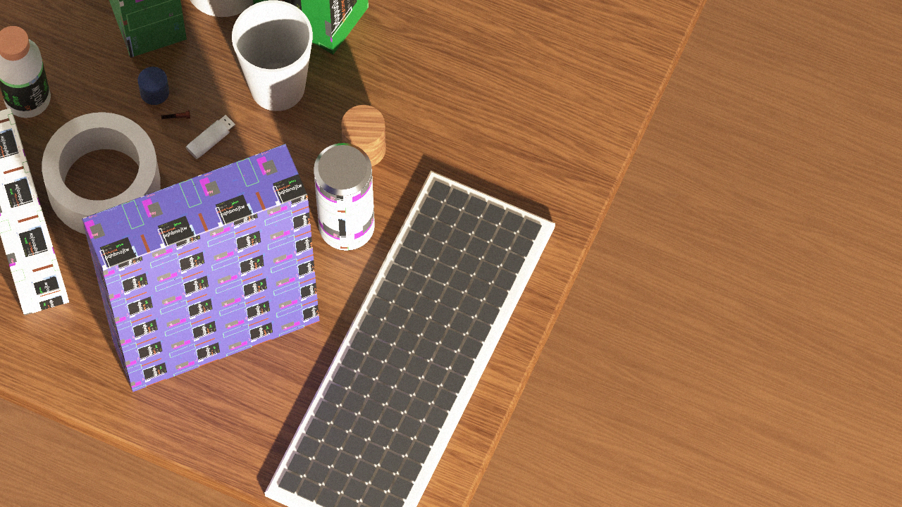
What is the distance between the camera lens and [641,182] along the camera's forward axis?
405.2 cm

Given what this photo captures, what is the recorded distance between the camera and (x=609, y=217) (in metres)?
4.033

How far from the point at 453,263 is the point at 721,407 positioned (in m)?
0.957

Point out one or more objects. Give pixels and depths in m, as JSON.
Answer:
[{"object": "keyboard", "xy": [413, 352], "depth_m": 3.018}, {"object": "cup", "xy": [273, 52], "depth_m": 3.132}]

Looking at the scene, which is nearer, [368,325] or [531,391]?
[368,325]

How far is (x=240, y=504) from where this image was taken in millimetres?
3883

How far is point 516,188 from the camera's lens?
122.05 inches

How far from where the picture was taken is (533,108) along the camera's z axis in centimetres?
313.4

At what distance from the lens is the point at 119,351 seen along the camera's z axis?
2.983 metres

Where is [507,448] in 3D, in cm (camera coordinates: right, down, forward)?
(6.8, 23.5, 391.1)

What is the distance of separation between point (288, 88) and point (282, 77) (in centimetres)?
3.6

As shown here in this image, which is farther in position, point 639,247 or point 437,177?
point 639,247

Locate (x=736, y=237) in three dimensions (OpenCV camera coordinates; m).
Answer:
(0.354, -0.020, 4.022)

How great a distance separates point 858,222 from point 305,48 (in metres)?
1.154

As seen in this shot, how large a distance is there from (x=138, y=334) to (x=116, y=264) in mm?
163

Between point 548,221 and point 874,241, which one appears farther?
point 874,241

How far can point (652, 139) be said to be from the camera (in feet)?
13.371

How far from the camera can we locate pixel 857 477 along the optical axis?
3897mm
